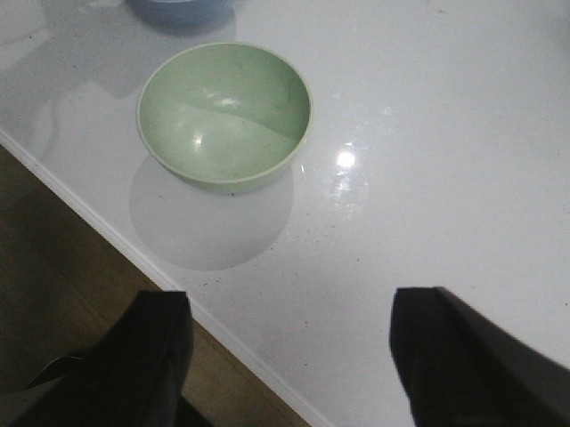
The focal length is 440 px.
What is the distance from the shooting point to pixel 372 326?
0.323 m

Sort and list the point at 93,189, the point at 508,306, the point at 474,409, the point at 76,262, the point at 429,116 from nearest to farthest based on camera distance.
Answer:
the point at 474,409
the point at 508,306
the point at 93,189
the point at 429,116
the point at 76,262

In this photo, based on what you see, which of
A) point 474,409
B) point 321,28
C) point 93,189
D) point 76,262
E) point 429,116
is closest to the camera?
point 474,409

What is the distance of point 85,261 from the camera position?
1049mm

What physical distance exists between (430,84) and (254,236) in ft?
0.757

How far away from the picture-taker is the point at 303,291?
333 millimetres

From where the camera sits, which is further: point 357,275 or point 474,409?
point 357,275

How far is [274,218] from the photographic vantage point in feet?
1.175

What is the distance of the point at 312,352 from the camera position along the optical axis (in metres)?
0.313

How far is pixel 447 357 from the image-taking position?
0.086 metres

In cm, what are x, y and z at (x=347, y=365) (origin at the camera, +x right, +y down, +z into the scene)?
(4.6, 11.4, 31.0)

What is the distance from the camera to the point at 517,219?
1.197 feet

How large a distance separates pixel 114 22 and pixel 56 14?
0.061 meters

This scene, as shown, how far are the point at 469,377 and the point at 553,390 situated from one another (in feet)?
0.045

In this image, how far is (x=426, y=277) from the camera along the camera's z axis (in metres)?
0.340

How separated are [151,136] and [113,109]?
9.9 centimetres

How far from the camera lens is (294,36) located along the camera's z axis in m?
0.450

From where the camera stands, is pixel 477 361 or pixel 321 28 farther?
pixel 321 28

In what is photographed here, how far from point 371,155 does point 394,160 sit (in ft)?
0.065

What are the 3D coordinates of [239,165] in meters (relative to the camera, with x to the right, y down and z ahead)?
(-0.036, -0.032, 0.370)

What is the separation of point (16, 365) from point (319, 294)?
35.51 inches

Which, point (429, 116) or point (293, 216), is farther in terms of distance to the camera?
point (429, 116)

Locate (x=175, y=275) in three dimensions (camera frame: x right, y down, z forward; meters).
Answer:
(-0.082, 0.055, 0.336)
